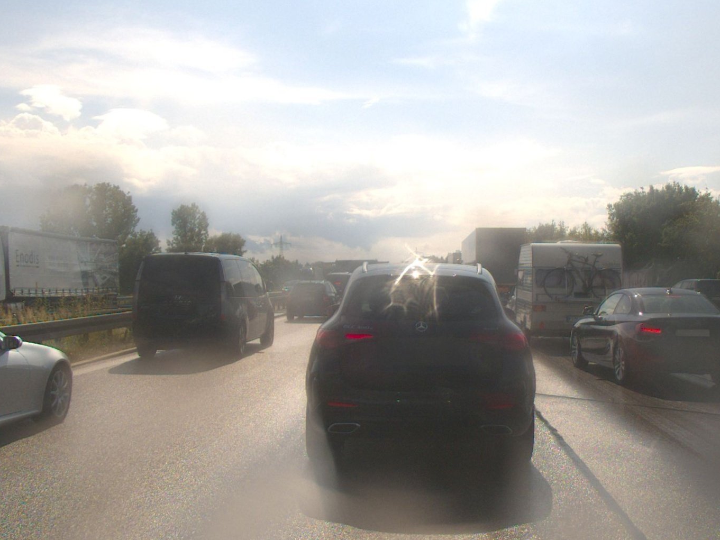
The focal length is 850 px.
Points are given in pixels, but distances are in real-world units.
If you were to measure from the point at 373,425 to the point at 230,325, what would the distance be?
9.79m

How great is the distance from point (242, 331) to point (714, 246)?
47210 millimetres

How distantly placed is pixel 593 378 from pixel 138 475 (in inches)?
346

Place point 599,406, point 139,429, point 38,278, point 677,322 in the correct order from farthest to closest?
point 38,278, point 677,322, point 599,406, point 139,429

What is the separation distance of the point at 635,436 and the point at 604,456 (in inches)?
50.1

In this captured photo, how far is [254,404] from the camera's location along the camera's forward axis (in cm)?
1065

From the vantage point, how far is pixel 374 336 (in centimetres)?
633

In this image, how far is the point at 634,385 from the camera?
1237cm

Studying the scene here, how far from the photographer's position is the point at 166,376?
45.9 feet

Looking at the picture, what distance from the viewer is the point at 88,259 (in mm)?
47759

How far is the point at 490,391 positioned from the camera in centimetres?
618

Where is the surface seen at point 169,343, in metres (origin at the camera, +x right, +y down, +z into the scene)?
(-3.42, 1.26, 15.65)

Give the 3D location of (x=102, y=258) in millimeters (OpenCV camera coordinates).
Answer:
(-14540, -599, 49711)

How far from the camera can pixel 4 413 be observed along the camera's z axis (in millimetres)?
8071

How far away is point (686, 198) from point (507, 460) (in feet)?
205

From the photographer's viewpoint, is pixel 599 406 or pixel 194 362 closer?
pixel 599 406

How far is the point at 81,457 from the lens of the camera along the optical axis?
751 centimetres

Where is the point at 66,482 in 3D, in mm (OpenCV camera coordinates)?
(-2202, 1527, 6624)

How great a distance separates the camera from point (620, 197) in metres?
70.8

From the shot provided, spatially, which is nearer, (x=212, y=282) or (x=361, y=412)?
(x=361, y=412)

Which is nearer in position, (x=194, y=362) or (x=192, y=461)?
(x=192, y=461)

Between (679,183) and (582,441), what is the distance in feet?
202

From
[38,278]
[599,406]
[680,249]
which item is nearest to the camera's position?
[599,406]
